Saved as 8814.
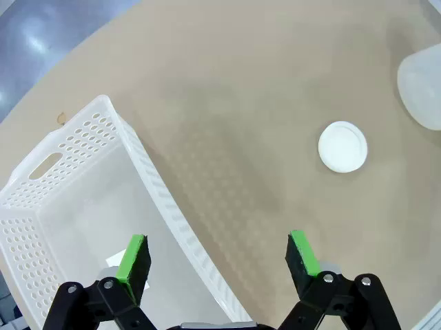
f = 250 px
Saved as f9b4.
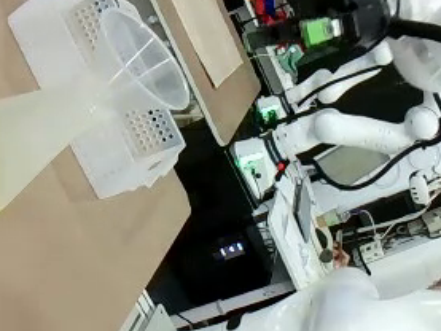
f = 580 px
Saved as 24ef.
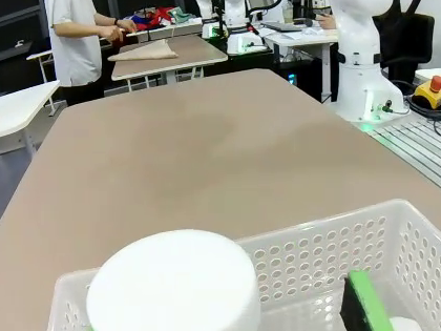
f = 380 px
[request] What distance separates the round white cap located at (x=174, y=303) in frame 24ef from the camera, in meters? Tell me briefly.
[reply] 0.111 meters, roughly.
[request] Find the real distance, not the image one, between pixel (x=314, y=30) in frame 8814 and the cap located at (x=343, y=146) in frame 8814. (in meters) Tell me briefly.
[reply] Roughly 0.158 meters.
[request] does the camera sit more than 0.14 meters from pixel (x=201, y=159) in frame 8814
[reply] yes
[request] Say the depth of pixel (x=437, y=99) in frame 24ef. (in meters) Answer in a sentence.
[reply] It's 0.959 meters away.
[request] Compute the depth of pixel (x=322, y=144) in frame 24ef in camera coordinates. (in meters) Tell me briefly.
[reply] 0.581 meters or so.
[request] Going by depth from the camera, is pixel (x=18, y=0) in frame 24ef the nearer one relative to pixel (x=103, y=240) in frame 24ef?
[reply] no
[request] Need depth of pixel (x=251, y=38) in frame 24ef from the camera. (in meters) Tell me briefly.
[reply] Looks like 1.996 meters.
